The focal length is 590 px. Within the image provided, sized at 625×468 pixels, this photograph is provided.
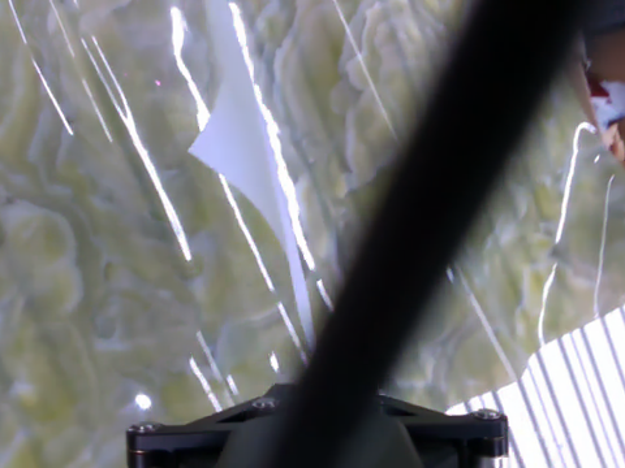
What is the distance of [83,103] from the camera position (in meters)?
0.507

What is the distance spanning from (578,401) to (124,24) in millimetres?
668

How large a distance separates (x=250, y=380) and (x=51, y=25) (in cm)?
35.5

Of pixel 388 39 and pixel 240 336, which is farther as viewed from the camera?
pixel 388 39

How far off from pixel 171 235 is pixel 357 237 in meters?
0.194

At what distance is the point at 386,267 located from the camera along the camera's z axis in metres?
0.637

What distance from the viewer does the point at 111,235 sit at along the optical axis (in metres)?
0.508

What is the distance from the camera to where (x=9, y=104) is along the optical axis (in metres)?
0.483

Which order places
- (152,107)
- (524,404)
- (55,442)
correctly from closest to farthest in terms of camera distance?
(55,442) → (152,107) → (524,404)

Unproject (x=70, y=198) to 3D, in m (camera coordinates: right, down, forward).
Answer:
(-0.202, -0.030, 0.497)

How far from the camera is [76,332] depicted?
0.491 metres

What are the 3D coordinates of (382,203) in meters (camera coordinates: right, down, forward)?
(0.075, -0.033, 0.634)

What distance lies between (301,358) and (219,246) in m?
0.137

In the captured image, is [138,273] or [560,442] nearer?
[138,273]

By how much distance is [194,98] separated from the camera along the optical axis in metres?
0.550

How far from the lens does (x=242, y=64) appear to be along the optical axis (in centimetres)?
57.7

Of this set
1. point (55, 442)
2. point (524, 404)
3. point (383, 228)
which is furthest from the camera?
point (524, 404)

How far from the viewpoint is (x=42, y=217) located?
0.487 metres

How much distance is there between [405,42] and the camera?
2.169 feet

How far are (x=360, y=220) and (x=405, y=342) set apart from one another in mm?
142

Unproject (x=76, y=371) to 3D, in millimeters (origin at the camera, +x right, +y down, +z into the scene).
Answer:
(-195, 113, 489)

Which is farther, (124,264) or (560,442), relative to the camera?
(560,442)

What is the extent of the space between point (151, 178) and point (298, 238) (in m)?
0.152
